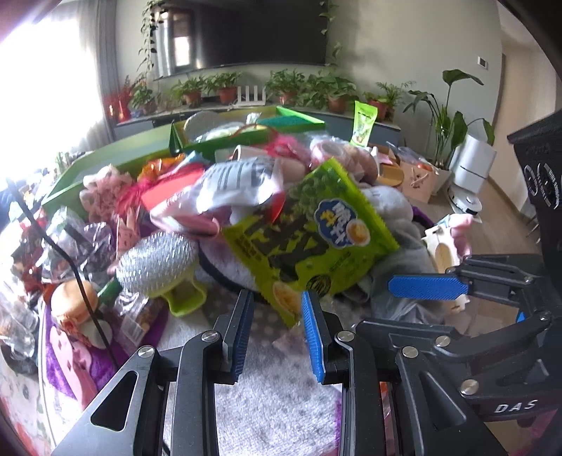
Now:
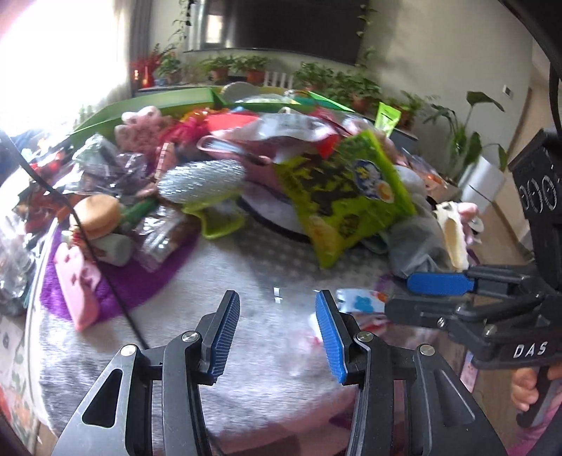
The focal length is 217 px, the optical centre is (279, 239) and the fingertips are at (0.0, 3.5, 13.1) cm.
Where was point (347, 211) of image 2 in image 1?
[313, 273]
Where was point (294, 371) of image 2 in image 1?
[271, 441]
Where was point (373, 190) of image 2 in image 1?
[345, 236]
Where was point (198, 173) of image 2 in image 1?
[149, 258]
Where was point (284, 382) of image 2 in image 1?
[263, 450]
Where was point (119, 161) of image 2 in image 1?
[86, 235]
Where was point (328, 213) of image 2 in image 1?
[292, 277]
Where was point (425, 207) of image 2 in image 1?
[411, 234]
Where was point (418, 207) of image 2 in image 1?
[402, 238]
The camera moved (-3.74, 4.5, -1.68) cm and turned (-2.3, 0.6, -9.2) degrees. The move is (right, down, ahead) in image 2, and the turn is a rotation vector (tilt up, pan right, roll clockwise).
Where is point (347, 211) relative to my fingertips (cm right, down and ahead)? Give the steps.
Match in image 1: (313, 273)
Lens distortion: small
Corrected for the turn = (313, 273) rotated by (2.3, -0.6, 9.2) degrees = (305, 269)
Disparity in y = 269 − 211 = 58 px
Pixels from centre = 269 − 239 = 30 px
Depth = (focal length × move down − pixels from centre × move ahead) / disparity = (217 × 4.5 − 30 × (-1.68)) / 58 = (976.5 − (-50.4)) / 58 = 1026.9 / 58 = 17.7 cm
Right of the camera ≈ 5.8 cm
Down from the camera ≈ -2.4 cm
From the fingertips = (right, down, depth) − fingertips = (5.8, -2.4, 17.7) − (0.0, 3.5, 13.1) = (5.8, -5.9, 4.6) cm
Would closing now pinch that exact spot? no
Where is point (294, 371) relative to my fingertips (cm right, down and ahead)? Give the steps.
Match in image 1: (271, 441)
Lens distortion: too large to triangulate
Estimated depth ≈ 12.2 cm
Right of the camera ≈ 0.9 cm
Down from the camera ≈ 8.6 cm
From the fingertips = (right, down, depth) − fingertips = (0.9, 8.6, 12.2) − (0.0, 3.5, 13.1) = (0.9, 5.1, -0.9) cm
Would closing now pinch that exact spot? no
